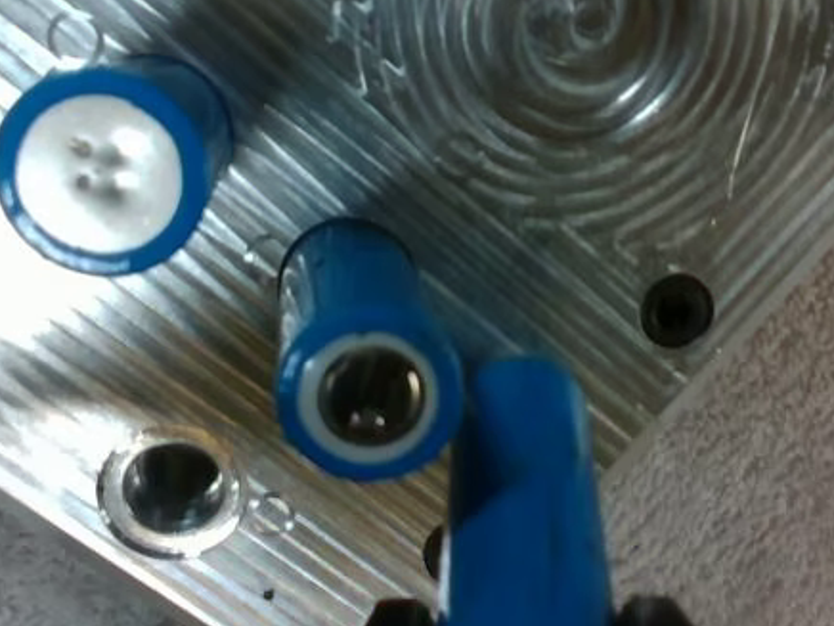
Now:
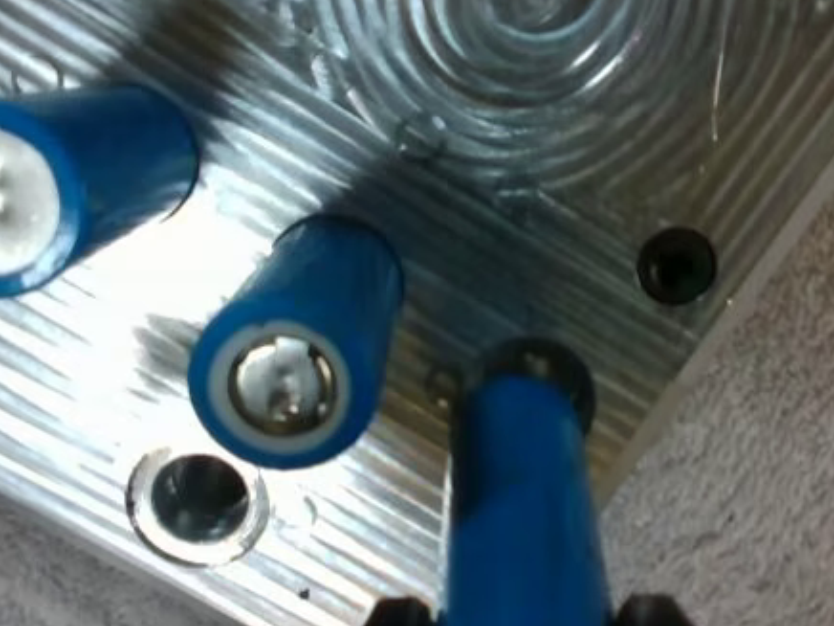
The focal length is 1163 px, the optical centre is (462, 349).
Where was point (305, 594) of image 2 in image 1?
[269, 595]
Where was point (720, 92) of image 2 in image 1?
[740, 154]
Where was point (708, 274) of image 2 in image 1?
[703, 321]
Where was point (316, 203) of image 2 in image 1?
[339, 205]
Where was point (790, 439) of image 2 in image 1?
[702, 477]
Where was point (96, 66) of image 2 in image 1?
[139, 33]
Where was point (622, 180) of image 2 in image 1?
[639, 223]
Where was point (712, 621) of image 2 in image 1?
out of view
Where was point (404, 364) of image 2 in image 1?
hidden
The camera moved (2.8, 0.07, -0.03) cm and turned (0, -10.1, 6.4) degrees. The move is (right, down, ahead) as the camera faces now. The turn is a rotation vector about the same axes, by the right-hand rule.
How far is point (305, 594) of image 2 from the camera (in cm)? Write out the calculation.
Match in image 1: (269, 595)
Lens distortion: small
Without the rotation = (269, 595) rotated by (0, 10.1, -6.4) degrees = (504, 601)
Shift in x = 504 - 305 = 199 px
Pixels from centre = 504 - 462 = 42 px
Depth = (focal length × move right - pixels from centre × move ahead) / shift = (1163 × 2.8 - 42 × (-0.03)) / 199 = (3256.4 - (-1.26)) / 199 = 3257.66 / 199 = 16.4 cm
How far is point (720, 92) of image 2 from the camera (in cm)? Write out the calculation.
Match in image 1: (740, 154)
Lens distortion: small
Without the rotation = (740, 154) rotated by (0, 10.1, -6.4) degrees = (943, 99)
Shift in x = 943 - 720 = 223 px
Pixels from centre = 943 - 462 = 481 px
Depth = (focal length × move right - pixels from centre × move ahead) / shift = (1163 × 2.8 - 481 × (-0.03)) / 223 = (3256.4 - (-14.43)) / 223 = 3270.83 / 223 = 14.7 cm
